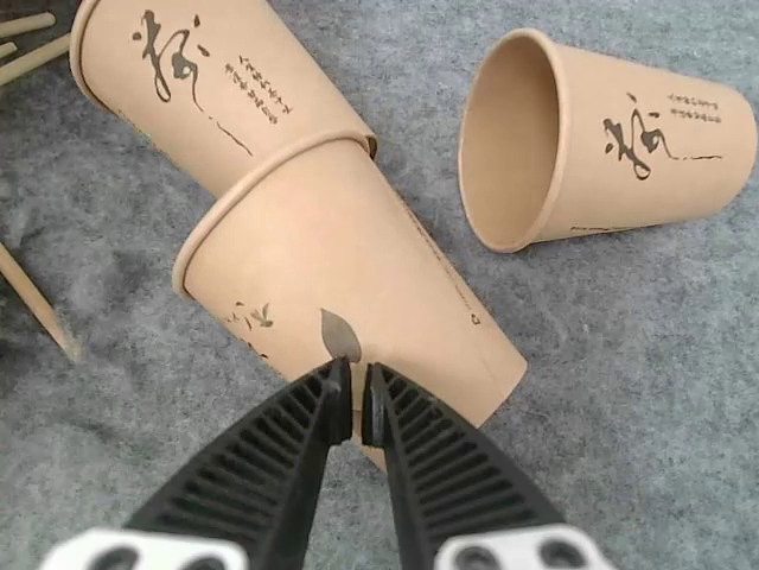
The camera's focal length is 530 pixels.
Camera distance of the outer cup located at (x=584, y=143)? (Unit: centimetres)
15.1 cm
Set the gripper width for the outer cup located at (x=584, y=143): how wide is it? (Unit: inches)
2.1 in
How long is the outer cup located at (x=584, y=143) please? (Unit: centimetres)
9.7 cm
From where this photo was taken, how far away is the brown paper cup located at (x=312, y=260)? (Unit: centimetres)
14.8 cm
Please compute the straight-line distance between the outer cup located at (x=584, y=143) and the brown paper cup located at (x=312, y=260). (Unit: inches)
3.3 in
